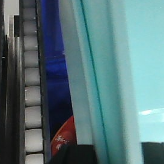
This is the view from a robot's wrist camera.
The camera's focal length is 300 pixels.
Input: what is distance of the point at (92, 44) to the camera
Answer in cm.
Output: approx. 10.5 centimeters
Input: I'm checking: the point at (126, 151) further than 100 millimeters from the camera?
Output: no
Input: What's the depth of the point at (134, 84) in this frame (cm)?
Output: approx. 21.3 centimeters
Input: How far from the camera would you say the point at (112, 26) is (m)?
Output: approx. 0.084 meters
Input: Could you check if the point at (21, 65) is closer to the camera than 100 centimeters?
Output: yes
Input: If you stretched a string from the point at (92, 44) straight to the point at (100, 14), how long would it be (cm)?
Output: approx. 1.5 centimeters
